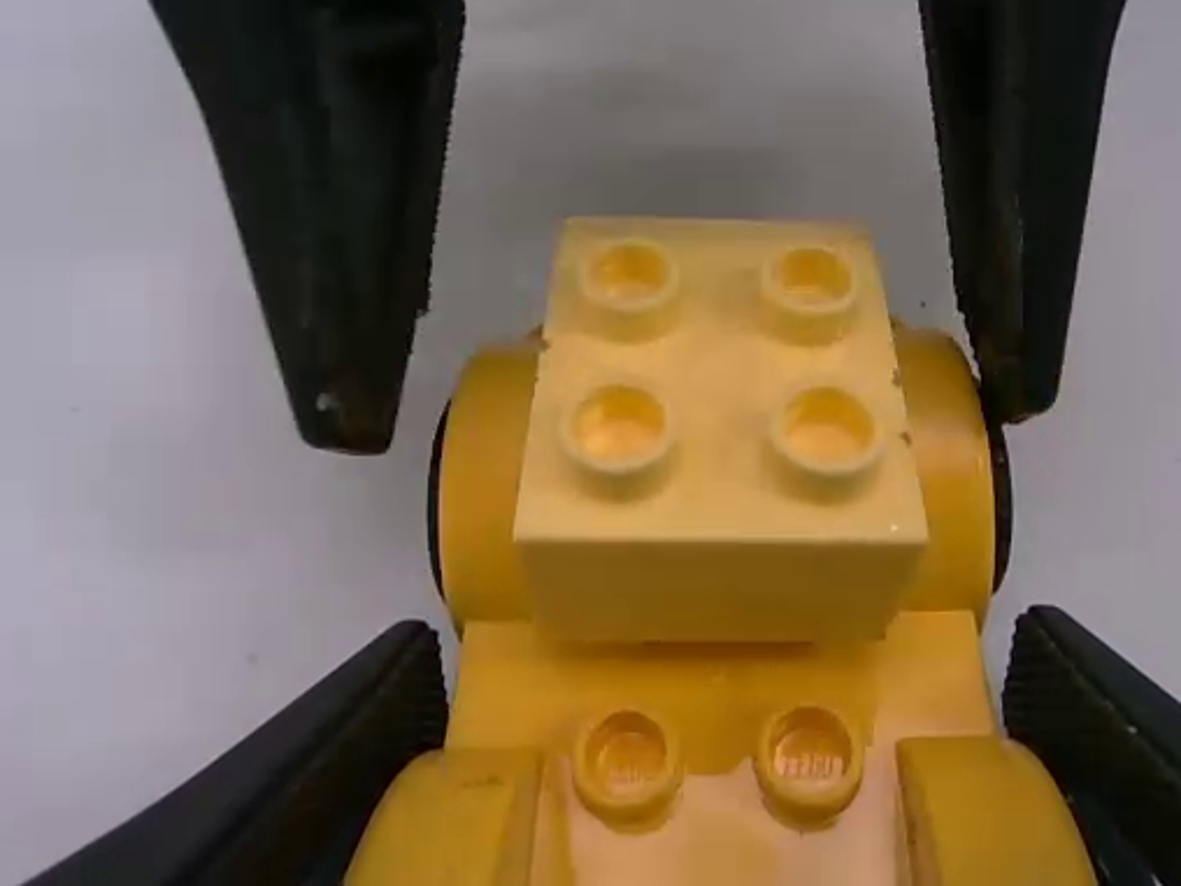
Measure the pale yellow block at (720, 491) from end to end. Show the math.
Real span ≈ 4.0 cm
Opposite edges: (720, 222), (720, 640)
Span in the image = 640 - 222 = 418 px
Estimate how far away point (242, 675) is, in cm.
10.8
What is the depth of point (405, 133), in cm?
10.7
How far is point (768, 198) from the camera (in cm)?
16.3
